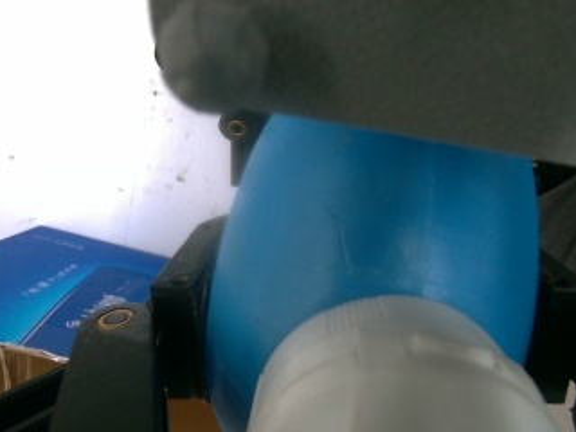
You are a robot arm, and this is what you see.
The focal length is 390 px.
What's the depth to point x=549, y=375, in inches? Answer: 3.0 in
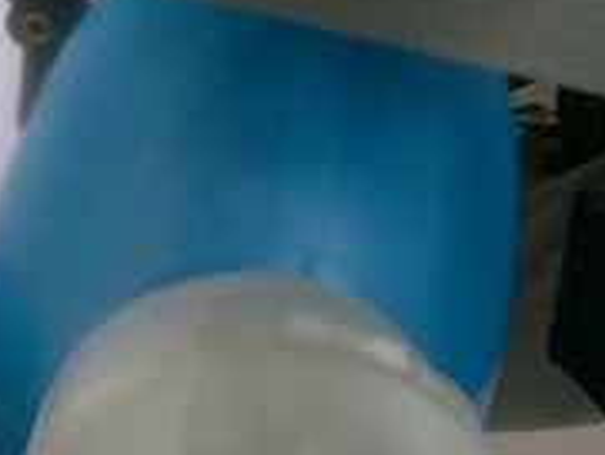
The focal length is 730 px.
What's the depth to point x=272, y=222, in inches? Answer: 2.9 in
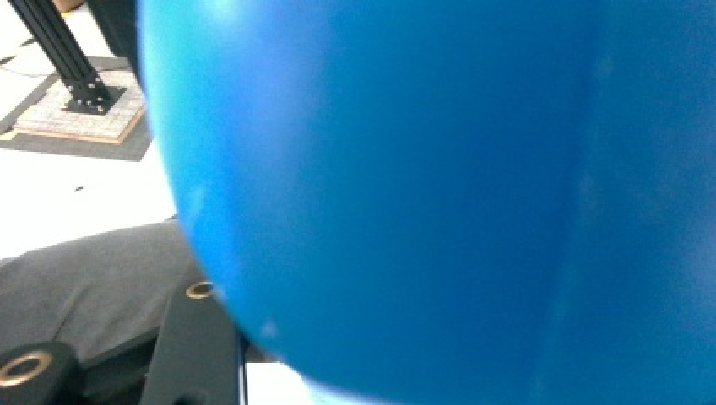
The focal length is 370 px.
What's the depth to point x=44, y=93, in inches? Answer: 58.3 in
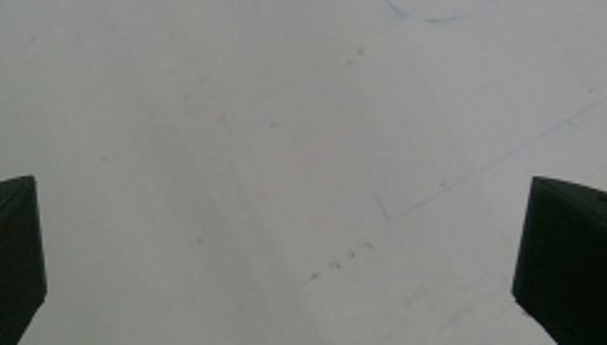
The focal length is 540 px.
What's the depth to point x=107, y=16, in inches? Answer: 9.6 in
